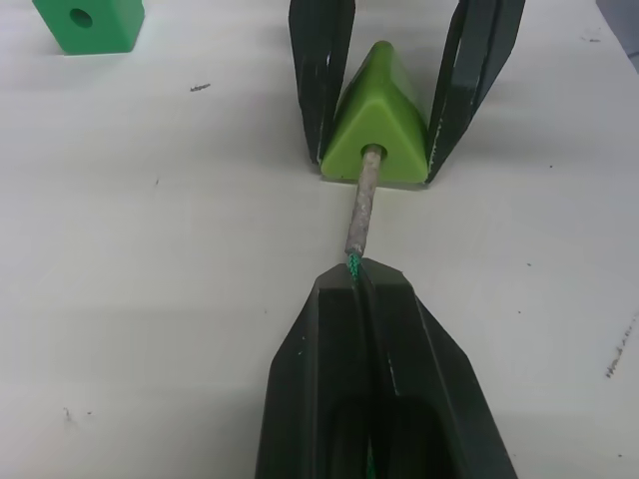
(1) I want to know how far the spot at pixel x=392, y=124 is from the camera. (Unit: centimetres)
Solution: 10.4 cm
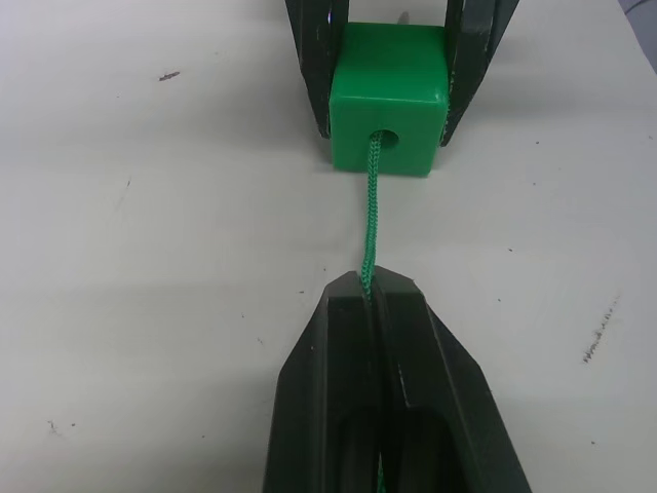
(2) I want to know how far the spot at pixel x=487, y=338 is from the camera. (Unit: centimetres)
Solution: 9.3 cm
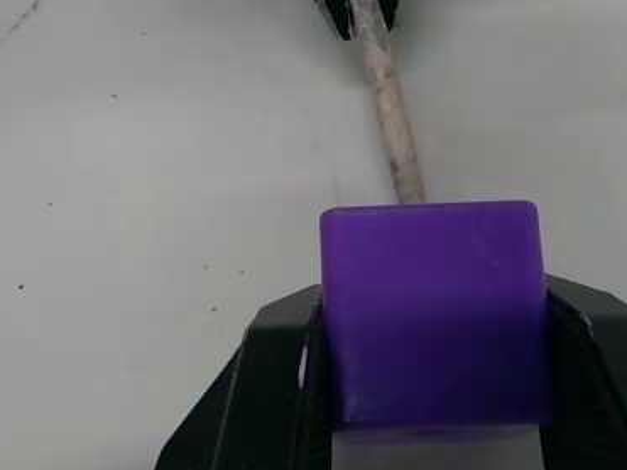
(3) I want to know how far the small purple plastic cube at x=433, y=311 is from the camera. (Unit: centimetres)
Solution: 7.8 cm
